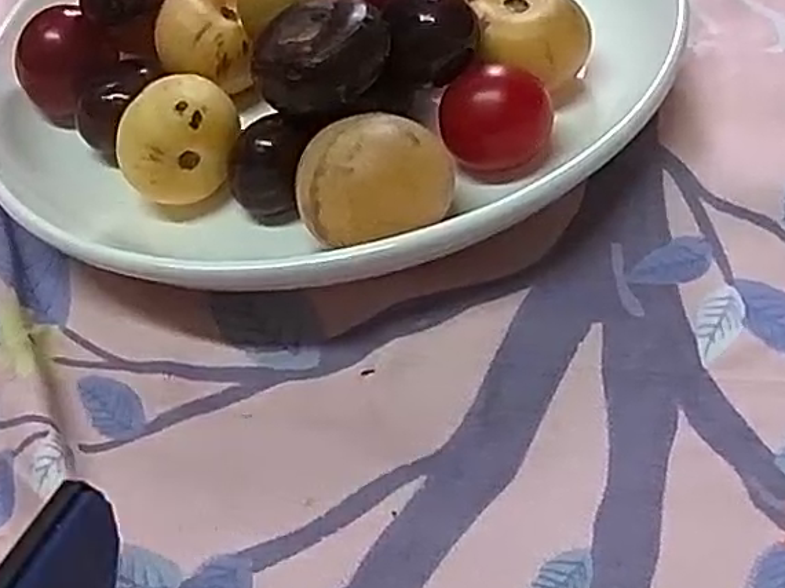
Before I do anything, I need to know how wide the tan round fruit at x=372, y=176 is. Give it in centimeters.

about 4.1 cm

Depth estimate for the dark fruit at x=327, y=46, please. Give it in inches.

about 8.9 in

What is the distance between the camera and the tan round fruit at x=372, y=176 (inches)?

about 8.4 in

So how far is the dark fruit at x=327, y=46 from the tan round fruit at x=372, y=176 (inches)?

about 1.7 in

